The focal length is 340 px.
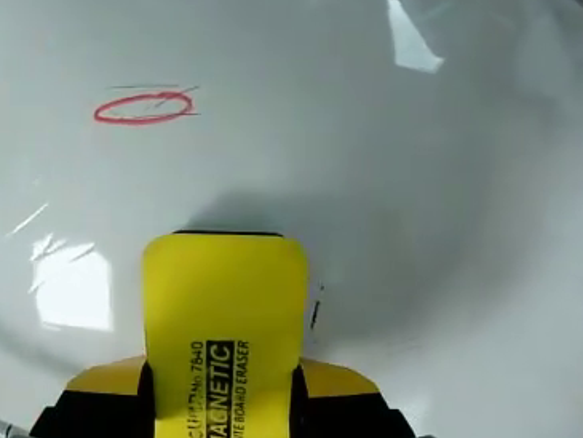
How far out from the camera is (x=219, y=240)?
0.089m

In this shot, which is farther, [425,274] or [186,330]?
[425,274]

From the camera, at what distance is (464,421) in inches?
6.41

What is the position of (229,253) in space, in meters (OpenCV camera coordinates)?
(-0.017, 0.009, 0.090)

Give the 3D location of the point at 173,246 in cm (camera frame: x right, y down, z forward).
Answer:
(-3.2, 0.8, 8.6)

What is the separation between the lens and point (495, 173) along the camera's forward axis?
0.486 ft

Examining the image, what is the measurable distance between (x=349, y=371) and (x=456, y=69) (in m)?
0.141

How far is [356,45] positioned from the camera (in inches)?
5.11

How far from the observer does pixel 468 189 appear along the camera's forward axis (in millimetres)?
145

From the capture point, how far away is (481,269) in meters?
0.151

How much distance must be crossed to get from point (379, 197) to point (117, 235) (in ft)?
0.352

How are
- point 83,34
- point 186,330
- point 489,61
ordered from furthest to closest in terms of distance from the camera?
point 489,61, point 83,34, point 186,330

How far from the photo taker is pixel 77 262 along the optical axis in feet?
0.385

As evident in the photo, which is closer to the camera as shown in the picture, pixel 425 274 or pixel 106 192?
pixel 106 192

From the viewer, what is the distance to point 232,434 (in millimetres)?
87

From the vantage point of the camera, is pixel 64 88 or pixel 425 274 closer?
pixel 64 88

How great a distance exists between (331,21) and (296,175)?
7.0 cm

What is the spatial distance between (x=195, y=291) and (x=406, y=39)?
138 millimetres

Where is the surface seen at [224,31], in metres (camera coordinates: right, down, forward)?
(-0.024, -0.076, 0.120)

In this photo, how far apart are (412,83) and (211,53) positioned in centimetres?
8.8

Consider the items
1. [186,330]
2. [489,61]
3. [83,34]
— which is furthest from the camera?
[489,61]

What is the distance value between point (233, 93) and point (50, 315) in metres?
0.125

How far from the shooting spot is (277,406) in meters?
0.090
